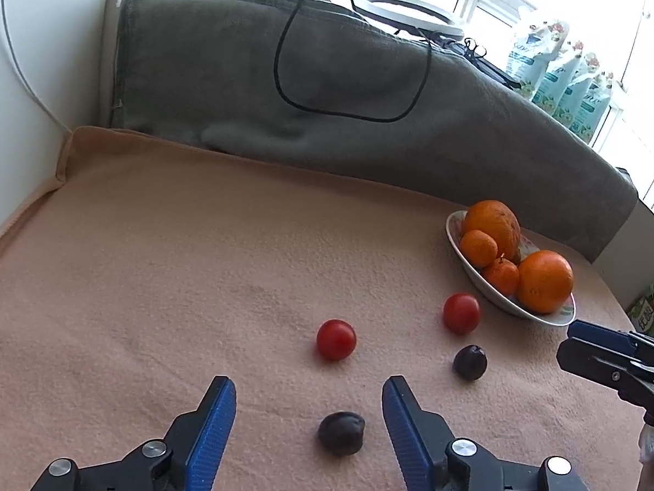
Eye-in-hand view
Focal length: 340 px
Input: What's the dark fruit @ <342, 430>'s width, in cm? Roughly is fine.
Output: 2
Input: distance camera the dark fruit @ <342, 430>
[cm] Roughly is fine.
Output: 16
